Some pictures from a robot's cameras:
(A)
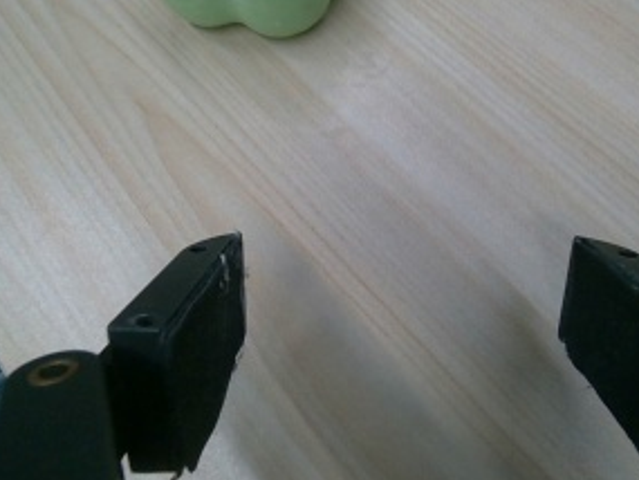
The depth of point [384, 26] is 142 mm.
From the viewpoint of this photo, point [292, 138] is 135 mm away.
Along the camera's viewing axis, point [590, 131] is 126 mm out.
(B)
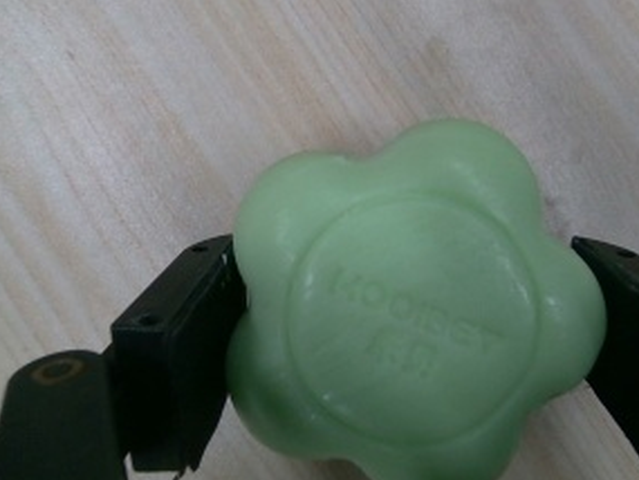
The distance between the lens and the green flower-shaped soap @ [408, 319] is 63 mm.
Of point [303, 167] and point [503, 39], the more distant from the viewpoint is point [503, 39].
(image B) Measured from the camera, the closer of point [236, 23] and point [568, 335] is point [568, 335].
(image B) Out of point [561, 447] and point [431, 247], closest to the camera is point [431, 247].
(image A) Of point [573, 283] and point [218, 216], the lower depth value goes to point [573, 283].
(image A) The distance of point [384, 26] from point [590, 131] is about 66 mm.
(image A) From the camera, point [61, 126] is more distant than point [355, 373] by 29 mm.
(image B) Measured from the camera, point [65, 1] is 107 mm away.
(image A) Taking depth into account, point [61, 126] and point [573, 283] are 140 mm apart.
